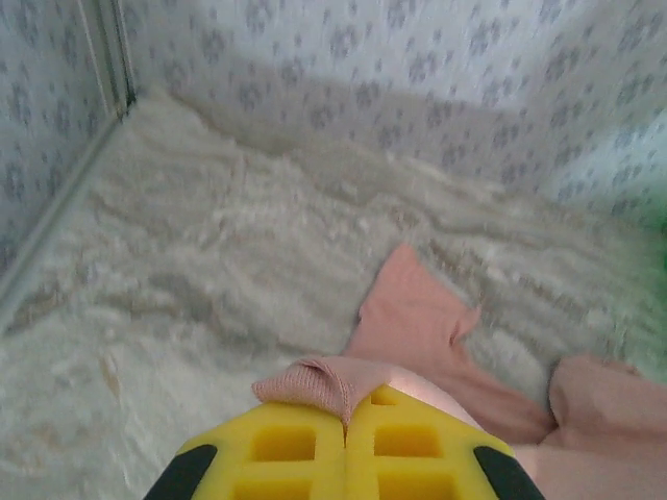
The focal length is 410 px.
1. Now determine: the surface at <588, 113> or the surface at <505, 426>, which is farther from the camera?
Ranking the surface at <588, 113> and the surface at <505, 426> by depth, the farther comes out as the surface at <588, 113>.
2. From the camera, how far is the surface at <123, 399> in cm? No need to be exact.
From the viewpoint of this photo, the surface at <123, 399> is 40 centimetres away.
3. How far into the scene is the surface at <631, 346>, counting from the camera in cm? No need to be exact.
The camera is separated from the surface at <631, 346> by 62 centimetres.
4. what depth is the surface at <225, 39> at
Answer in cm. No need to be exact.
The distance from the camera to the surface at <225, 39> comes out to 56 centimetres.
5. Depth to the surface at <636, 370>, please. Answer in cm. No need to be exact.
The surface at <636, 370> lies at roughly 59 centimetres from the camera.
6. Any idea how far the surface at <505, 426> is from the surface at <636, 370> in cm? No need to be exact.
The vector from the surface at <505, 426> to the surface at <636, 370> has a length of 26 centimetres.
